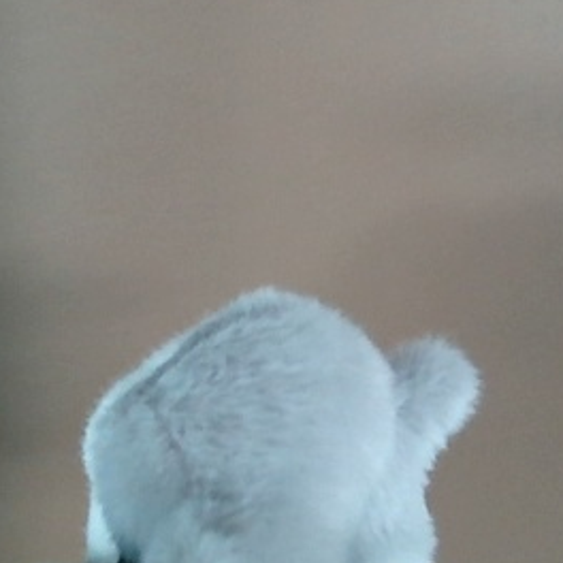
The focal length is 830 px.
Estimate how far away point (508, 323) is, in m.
0.412
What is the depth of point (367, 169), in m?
0.390
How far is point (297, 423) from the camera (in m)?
0.138
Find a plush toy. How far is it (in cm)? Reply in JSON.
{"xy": [259, 457], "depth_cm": 13.2}
